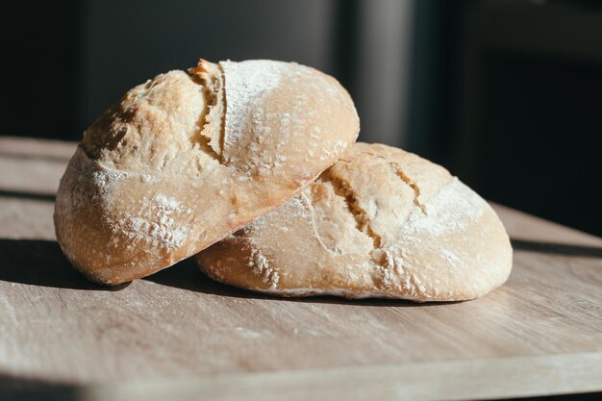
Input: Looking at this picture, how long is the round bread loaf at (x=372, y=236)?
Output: 0.160 m
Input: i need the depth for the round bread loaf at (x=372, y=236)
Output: 0.642 m
